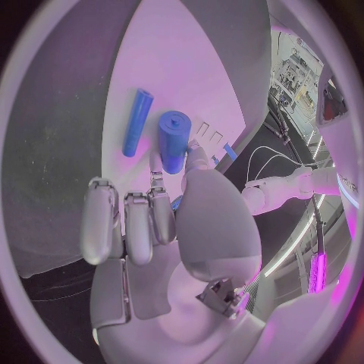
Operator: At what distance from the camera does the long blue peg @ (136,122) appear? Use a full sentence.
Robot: The long blue peg @ (136,122) lies at roughly 72 mm from the camera.
